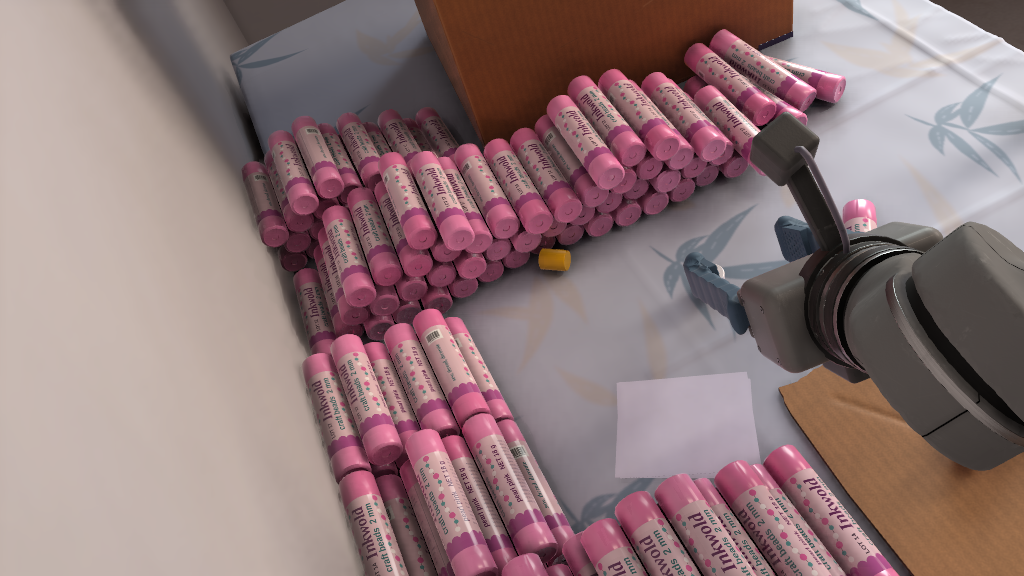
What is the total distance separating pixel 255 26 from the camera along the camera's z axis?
6.086ft

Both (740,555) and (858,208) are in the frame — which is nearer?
(740,555)

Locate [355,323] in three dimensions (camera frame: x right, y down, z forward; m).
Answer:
(-0.139, 0.031, 0.710)

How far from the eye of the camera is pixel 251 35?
1865 mm

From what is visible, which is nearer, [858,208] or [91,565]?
[91,565]

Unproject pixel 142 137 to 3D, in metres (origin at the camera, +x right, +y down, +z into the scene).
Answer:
(-0.242, -0.099, 0.525)

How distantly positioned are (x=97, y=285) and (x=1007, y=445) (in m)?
0.366

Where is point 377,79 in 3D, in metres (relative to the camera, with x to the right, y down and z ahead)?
(-0.167, -0.259, 0.997)

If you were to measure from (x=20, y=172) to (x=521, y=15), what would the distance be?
509 mm

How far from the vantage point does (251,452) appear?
0.423 meters

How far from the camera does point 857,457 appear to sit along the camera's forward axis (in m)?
0.548

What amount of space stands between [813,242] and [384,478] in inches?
13.47

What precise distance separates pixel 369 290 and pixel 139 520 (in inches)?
16.47

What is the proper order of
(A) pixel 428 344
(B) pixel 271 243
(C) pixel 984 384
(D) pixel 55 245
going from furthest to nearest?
(B) pixel 271 243, (A) pixel 428 344, (D) pixel 55 245, (C) pixel 984 384

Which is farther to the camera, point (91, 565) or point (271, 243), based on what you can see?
point (271, 243)

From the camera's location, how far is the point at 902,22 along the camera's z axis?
822 mm

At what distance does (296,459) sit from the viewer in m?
0.501

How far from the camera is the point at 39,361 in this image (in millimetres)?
260

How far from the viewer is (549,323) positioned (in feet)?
2.268

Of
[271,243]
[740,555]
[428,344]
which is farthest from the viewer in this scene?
[271,243]

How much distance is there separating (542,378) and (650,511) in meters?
0.187

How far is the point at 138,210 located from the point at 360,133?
397 millimetres

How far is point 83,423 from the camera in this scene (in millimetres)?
268
